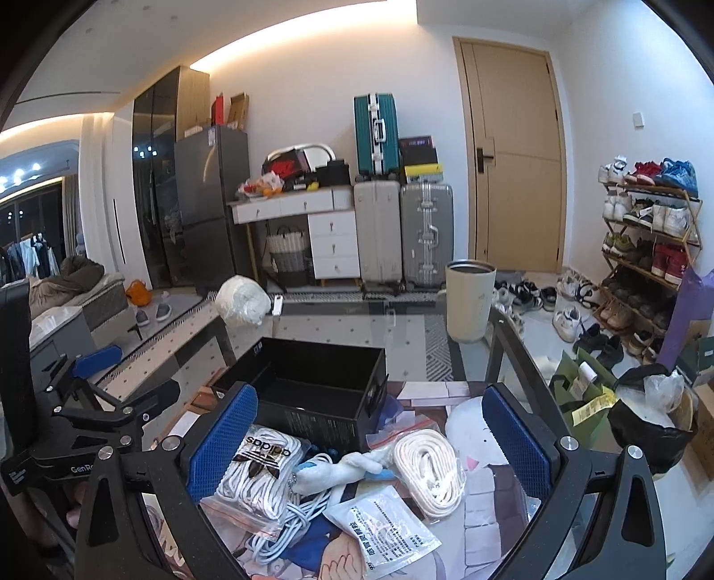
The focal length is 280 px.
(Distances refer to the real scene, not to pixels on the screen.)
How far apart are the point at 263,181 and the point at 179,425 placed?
6.350ft

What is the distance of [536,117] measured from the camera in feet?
5.082

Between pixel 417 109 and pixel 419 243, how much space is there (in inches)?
45.72

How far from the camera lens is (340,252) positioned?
1878 mm

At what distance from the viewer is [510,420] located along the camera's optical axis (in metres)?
0.079

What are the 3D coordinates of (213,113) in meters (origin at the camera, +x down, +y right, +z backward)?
(-1.723, -1.389, -1.654)

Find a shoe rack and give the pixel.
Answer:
(646, 241)

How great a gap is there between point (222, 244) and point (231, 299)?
1.719 m

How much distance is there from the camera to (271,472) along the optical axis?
190mm

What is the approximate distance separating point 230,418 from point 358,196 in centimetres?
177.7

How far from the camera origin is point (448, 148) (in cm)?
183.3

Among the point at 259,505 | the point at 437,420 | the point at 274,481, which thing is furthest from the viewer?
the point at 437,420

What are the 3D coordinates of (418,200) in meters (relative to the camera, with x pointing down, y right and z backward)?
(-0.681, 0.299, -1.612)

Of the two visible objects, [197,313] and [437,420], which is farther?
[197,313]

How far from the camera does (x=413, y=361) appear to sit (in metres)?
0.445

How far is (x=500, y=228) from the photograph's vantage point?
2046 millimetres

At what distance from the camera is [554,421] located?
26.3cm

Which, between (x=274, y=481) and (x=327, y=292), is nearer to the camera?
(x=274, y=481)
